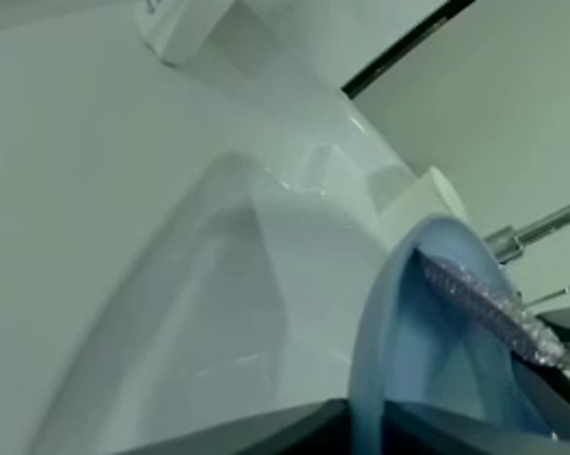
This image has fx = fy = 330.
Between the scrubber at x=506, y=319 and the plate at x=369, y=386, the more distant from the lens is the scrubber.
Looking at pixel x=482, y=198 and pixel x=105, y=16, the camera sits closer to pixel x=105, y=16.
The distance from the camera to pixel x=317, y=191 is 28 cm.
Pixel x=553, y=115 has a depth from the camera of 39 cm.
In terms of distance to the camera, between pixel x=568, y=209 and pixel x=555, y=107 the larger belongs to pixel x=555, y=107.
